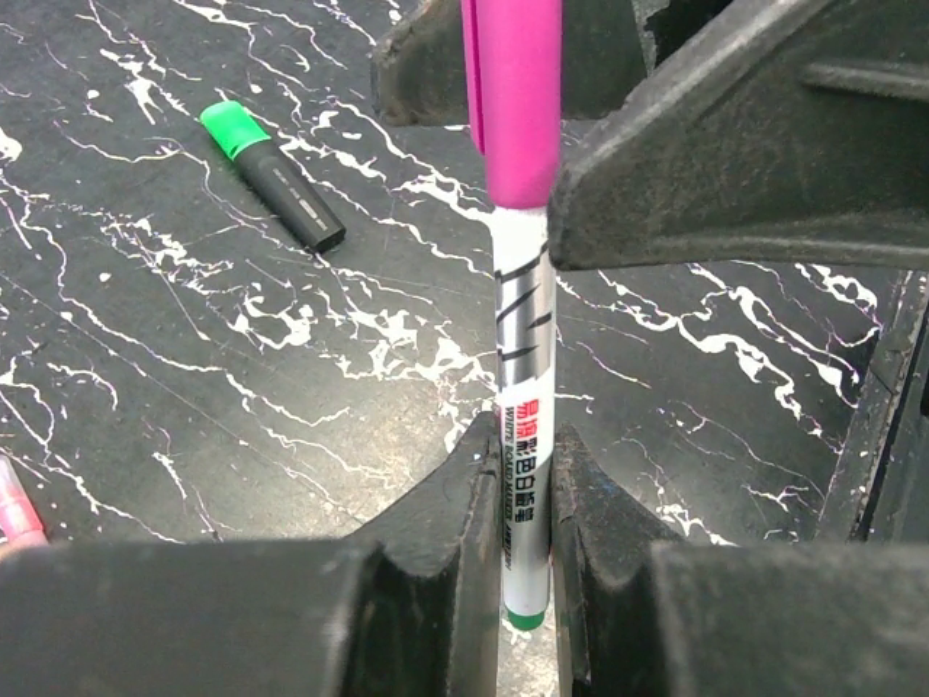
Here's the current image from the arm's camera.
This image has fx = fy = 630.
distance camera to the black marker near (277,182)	0.359 meters
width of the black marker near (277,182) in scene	0.027 meters
